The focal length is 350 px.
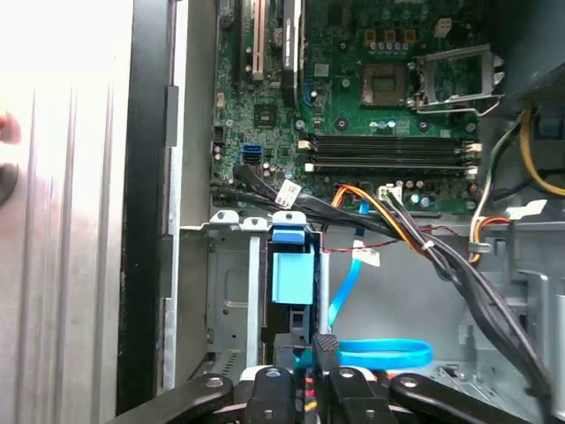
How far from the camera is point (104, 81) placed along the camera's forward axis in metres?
0.358

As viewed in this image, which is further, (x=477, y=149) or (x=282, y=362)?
(x=477, y=149)

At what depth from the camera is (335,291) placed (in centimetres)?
33.4

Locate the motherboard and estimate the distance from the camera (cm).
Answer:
(353, 87), 32.6 cm

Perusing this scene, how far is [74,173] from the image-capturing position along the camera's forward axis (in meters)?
0.356

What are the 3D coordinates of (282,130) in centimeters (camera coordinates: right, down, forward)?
(0.2, -8.0, 32.8)

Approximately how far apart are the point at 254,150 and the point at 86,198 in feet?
0.596

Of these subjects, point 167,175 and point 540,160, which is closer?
point 167,175

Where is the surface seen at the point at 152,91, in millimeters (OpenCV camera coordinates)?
(-64, -62, 173)

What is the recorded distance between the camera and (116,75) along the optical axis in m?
0.358

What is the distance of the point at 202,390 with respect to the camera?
10.4 centimetres

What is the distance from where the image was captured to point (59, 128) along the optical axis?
0.359m

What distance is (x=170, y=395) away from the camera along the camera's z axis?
102 mm

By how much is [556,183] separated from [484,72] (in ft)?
0.411

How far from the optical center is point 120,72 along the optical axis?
0.358 meters

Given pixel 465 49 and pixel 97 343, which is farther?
pixel 97 343

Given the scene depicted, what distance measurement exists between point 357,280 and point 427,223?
0.083 m

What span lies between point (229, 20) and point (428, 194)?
0.247 metres
